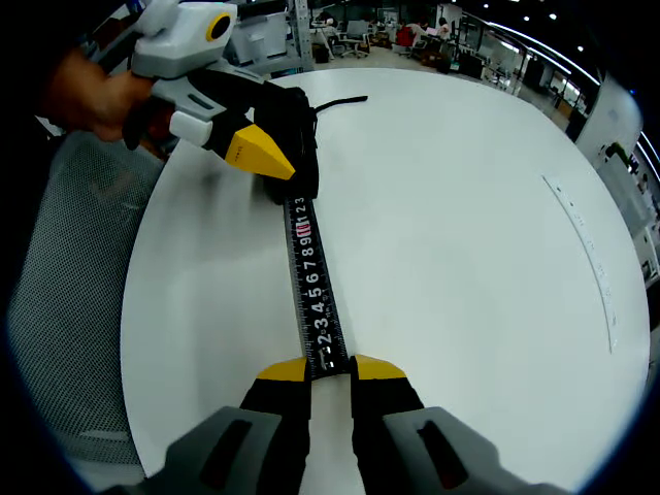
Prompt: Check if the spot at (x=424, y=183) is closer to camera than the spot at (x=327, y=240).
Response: no

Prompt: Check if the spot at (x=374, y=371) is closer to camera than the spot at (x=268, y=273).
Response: yes

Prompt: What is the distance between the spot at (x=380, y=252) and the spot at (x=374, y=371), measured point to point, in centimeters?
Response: 9.1 cm

